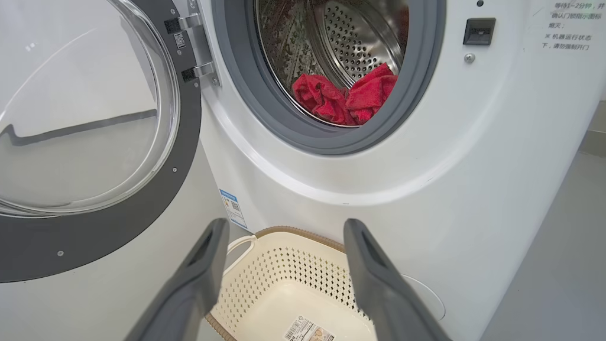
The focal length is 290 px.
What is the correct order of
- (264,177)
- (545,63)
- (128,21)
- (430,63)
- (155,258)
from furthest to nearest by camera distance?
(155,258) → (264,177) → (128,21) → (430,63) → (545,63)

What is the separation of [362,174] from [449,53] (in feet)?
0.586

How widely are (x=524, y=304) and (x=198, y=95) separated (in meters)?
0.678

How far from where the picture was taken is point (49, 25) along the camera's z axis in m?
0.341

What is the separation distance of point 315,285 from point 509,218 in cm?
36.4

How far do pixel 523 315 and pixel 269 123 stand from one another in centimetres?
54.4

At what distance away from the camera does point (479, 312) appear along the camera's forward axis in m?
0.381

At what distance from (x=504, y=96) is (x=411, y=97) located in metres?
0.084

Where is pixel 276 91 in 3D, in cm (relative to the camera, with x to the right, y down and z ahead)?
(-4.8, -13.6, 52.4)

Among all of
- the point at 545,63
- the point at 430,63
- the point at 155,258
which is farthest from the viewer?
the point at 155,258

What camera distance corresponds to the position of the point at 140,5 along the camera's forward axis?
0.409 m

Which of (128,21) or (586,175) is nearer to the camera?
(128,21)

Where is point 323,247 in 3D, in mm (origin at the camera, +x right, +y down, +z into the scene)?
(35, 139, 510)

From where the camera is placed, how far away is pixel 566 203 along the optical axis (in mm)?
717

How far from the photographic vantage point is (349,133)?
1.294 feet

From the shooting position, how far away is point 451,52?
0.286 metres

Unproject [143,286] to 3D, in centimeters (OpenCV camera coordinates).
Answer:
(-37.5, 27.0, 62.2)

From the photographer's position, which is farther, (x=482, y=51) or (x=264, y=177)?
(x=264, y=177)

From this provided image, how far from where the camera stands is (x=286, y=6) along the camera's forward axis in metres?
0.674

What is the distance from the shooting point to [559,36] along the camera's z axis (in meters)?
0.222

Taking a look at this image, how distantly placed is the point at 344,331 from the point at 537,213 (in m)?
0.352

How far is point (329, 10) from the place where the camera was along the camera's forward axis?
69.7cm
